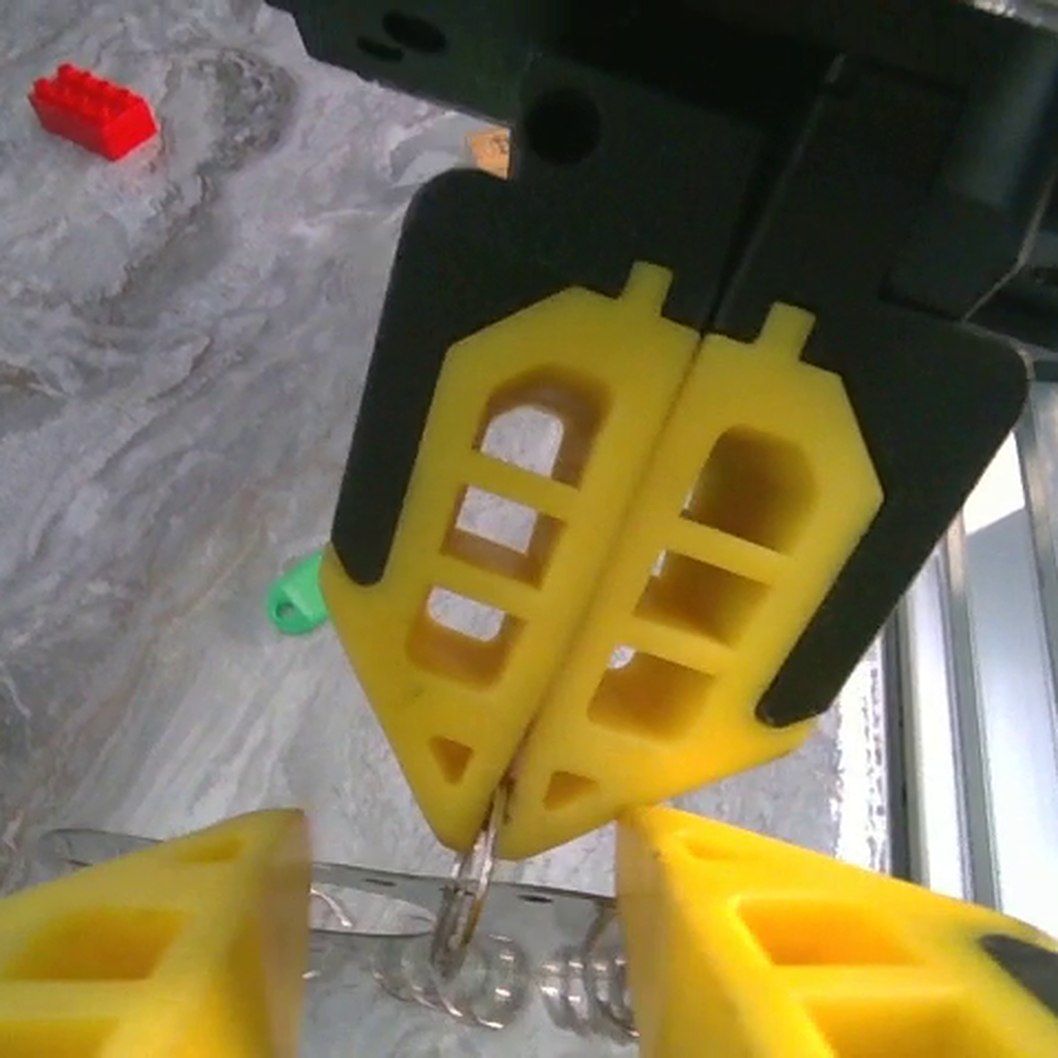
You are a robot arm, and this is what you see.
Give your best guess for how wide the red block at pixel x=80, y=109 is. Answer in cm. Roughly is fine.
4 centimeters
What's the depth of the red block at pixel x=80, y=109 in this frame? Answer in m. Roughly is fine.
0.44 meters
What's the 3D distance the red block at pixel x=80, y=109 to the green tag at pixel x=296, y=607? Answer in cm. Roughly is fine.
32 centimeters
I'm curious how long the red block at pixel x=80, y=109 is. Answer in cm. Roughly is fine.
7 centimeters
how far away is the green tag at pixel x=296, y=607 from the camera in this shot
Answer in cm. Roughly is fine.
30 centimeters
